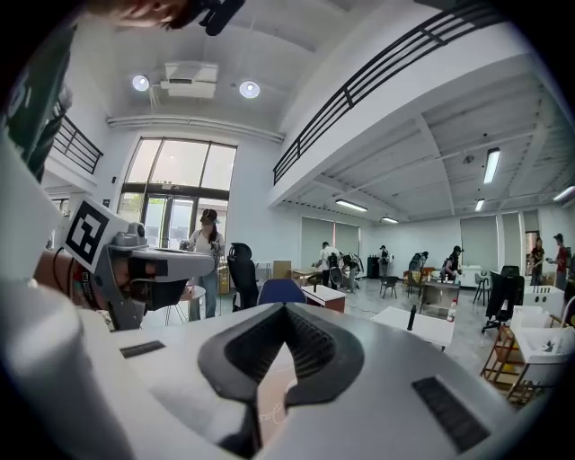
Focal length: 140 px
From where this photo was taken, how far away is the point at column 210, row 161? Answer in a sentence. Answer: Relative to the camera, the point at column 210, row 161 sits at a depth of 11.6 feet.
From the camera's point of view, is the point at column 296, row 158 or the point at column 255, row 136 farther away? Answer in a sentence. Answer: For the point at column 255, row 136 versus the point at column 296, row 158, the deeper object is the point at column 255, row 136.
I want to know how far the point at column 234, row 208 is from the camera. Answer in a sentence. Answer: The distance from the camera to the point at column 234, row 208 is 11.7 feet.
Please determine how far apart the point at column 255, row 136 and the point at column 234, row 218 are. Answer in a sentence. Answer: The distance of the point at column 255, row 136 from the point at column 234, row 218 is about 9.0 feet.
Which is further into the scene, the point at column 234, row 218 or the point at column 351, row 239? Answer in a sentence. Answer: Comparing how far the point at column 234, row 218 and the point at column 351, row 239 are from the camera, the farther is the point at column 351, row 239.
